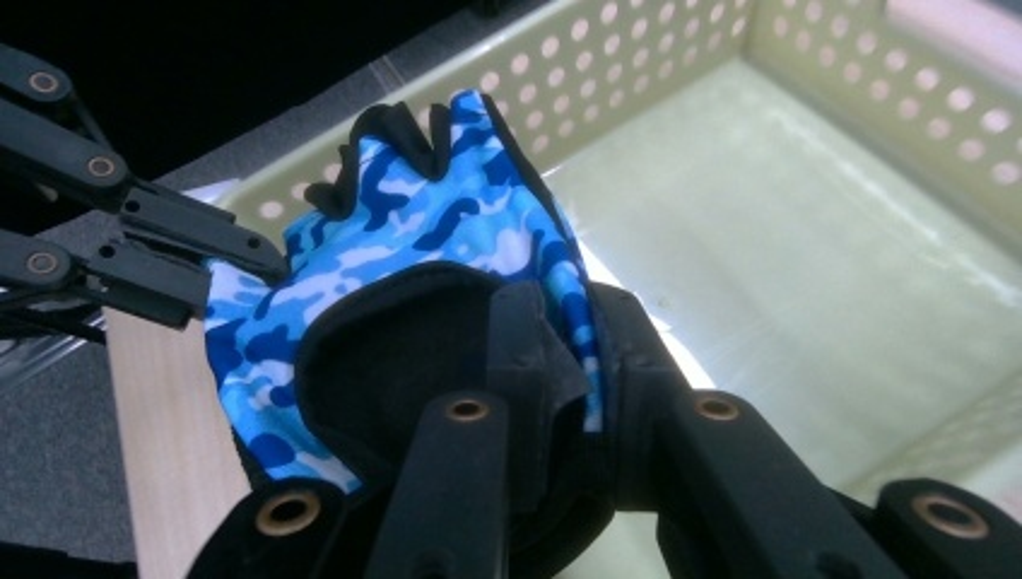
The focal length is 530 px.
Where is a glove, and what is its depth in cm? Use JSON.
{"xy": [435, 225], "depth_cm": 10.1}
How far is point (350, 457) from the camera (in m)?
0.084
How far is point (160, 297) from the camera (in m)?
0.131
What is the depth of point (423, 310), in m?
0.096
